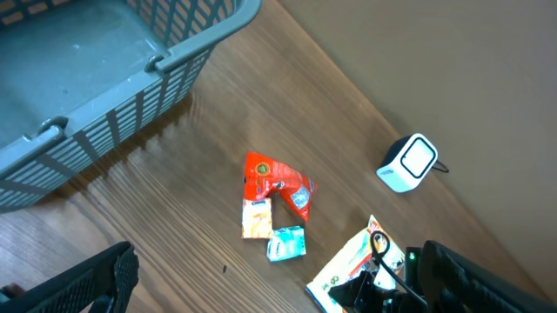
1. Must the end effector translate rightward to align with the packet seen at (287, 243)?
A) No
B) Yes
B)
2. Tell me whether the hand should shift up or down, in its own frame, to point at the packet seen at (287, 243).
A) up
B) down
B)
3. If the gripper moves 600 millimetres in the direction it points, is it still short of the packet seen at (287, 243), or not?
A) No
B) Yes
A)
